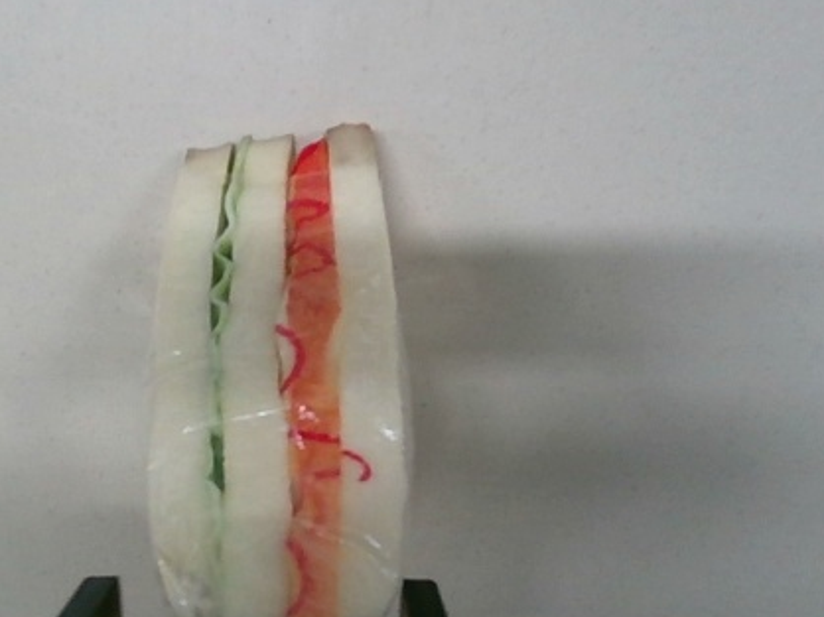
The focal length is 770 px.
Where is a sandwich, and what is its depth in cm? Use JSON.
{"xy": [278, 454], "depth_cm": 13.2}
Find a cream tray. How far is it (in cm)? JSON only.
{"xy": [671, 176], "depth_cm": 18.6}
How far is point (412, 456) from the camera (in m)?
0.210
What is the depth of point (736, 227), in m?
0.189
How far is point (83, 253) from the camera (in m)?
0.197
